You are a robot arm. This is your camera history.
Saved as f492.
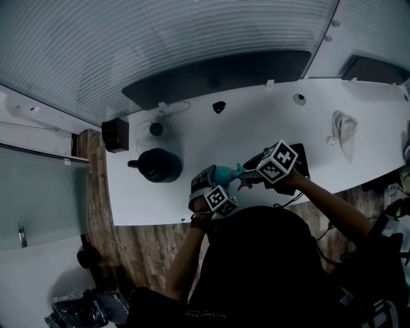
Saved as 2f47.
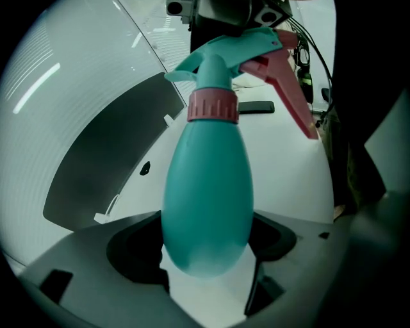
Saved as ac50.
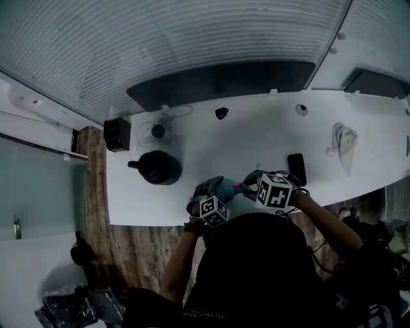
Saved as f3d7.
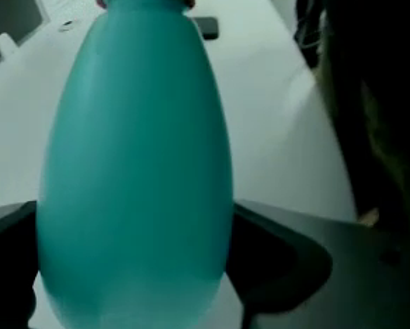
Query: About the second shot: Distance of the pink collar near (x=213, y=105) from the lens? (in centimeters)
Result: Approximately 5.9 cm
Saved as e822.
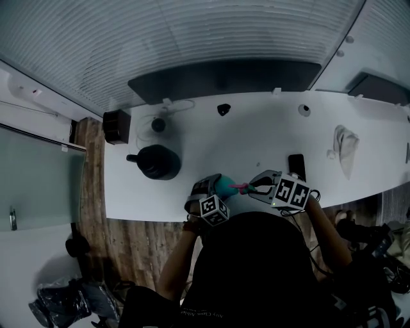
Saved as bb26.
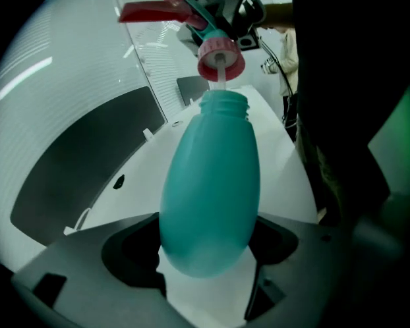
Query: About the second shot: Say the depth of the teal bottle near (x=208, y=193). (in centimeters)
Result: Approximately 5.6 cm
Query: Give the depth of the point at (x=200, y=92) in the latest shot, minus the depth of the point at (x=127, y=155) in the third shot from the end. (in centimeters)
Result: 89.5 cm
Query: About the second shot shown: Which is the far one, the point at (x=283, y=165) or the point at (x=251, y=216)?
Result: The point at (x=283, y=165)
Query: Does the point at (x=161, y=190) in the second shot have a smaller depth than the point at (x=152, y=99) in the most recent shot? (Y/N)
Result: Y
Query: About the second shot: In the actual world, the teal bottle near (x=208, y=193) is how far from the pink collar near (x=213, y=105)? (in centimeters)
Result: Approximately 5.6 cm
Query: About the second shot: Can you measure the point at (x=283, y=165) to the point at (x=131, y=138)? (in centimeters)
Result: Approximately 48.5 cm
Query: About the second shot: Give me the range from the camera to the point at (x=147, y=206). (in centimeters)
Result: Approximately 21.8 cm
